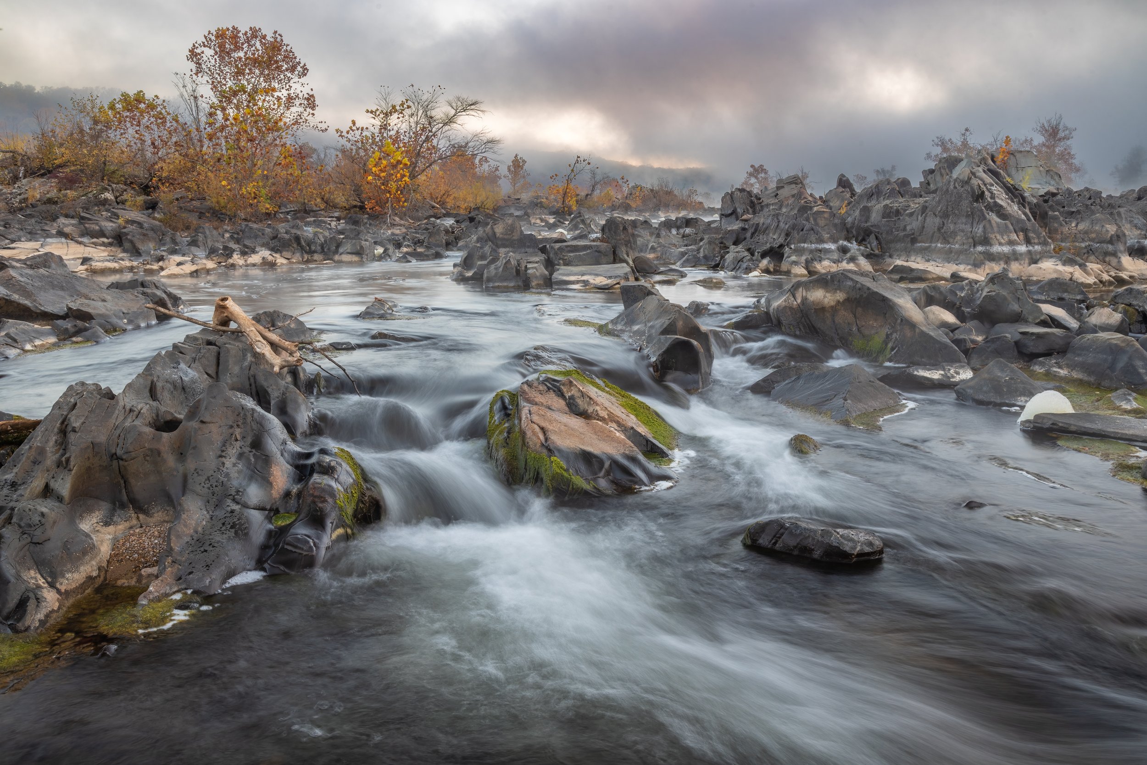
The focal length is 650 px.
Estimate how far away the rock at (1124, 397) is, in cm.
696.1
